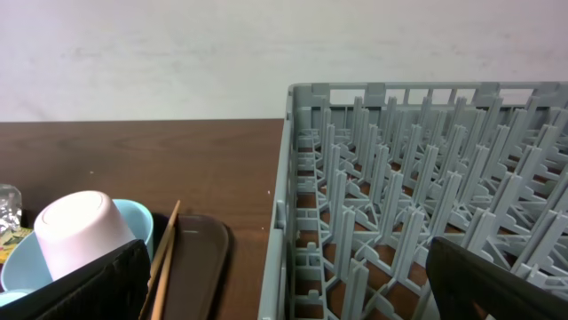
Check the distance from my fingertips to the small light-blue bowl seen at (x=24, y=275).
Answer:
0.284 m
For the pale round cup seen at (x=82, y=229), what's the left/right correction for the gripper?
Answer:
left: 0.159 m
remaining TCP advance to the pale round cup seen at (x=82, y=229)?
Answer:
0.109 m
